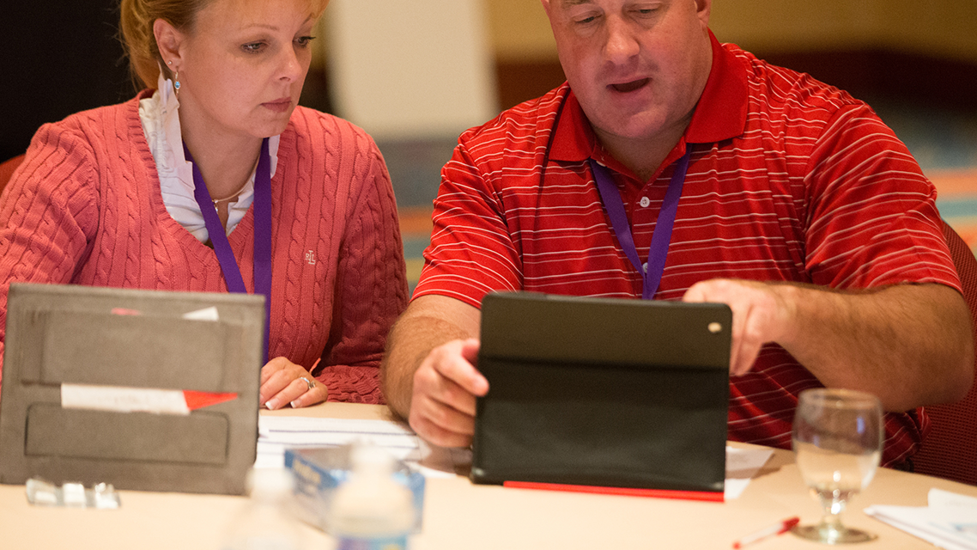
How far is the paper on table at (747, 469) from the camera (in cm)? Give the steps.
Edges: (730, 445), (730, 500)
True size ≈ 5.5 cm
Size in pixels = 500 - 445 = 55 px
Focal length ≈ 3260 px
Distance = focal length * true size / size in pixels = 3260 * 5.5 / 55 = 326.0 cm
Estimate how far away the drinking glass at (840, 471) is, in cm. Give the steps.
Edges: (837, 389), (837, 543)
True size ≈ 14.7 cm
Size in pixels = 543 - 389 = 154 px
Distance = focal length * true size / size in pixels = 3260 * 14.7 / 154 = 311.2 cm
